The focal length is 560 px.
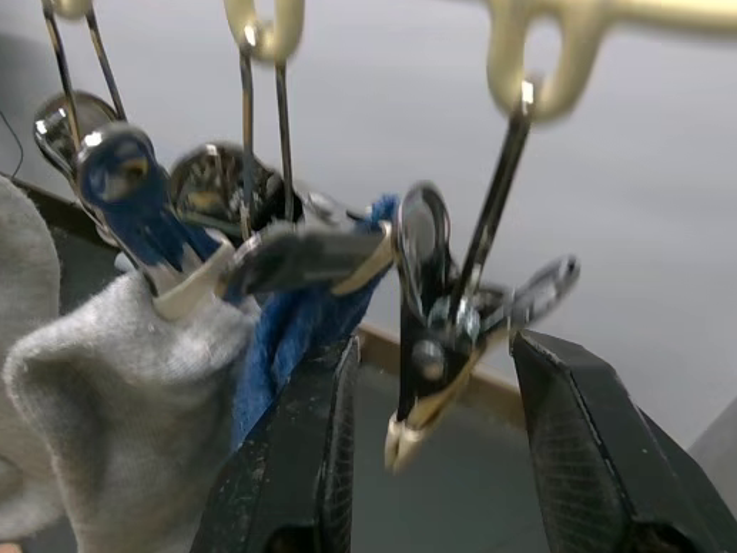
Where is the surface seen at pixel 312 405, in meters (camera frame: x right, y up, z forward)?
(-0.008, -0.018, 0.076)

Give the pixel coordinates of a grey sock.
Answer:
(131, 421)

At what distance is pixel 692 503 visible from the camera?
0.060 metres

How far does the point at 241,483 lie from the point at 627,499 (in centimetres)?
4.5

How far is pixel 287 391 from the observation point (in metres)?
0.080

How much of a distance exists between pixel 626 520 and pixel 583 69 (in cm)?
8.3

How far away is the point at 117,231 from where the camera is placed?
0.138 meters

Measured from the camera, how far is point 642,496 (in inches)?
2.41

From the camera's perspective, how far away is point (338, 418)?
0.250 feet

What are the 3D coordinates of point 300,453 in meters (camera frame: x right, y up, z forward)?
(-0.008, -0.022, 0.069)

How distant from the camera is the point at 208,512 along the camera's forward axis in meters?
0.064

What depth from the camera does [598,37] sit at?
101 mm

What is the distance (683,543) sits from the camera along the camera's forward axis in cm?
5.8
